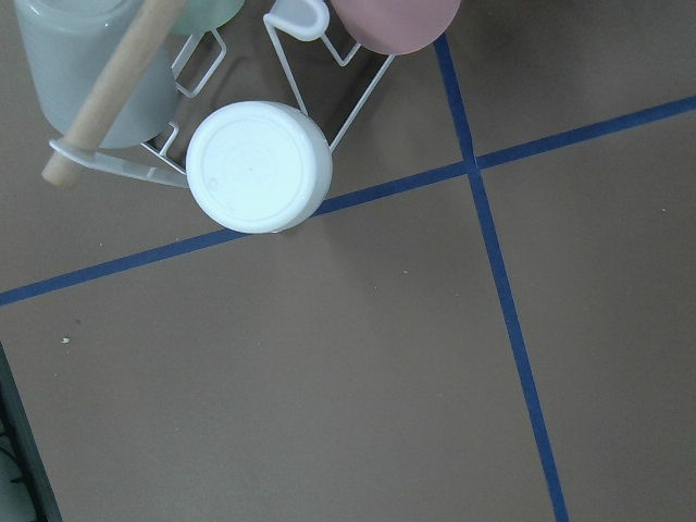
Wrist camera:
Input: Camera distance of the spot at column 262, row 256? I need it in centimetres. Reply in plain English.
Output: The camera is separated from the spot at column 262, row 256 by 39.3cm.
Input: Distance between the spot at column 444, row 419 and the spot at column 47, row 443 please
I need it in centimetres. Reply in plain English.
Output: From the spot at column 444, row 419 to the spot at column 47, row 443 it is 32.9cm.
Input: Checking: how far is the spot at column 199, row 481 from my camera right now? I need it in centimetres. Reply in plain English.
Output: The camera sees the spot at column 199, row 481 at a depth of 41.5cm.
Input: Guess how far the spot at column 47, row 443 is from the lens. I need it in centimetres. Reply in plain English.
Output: The spot at column 47, row 443 lies at roughly 42.0cm from the camera.
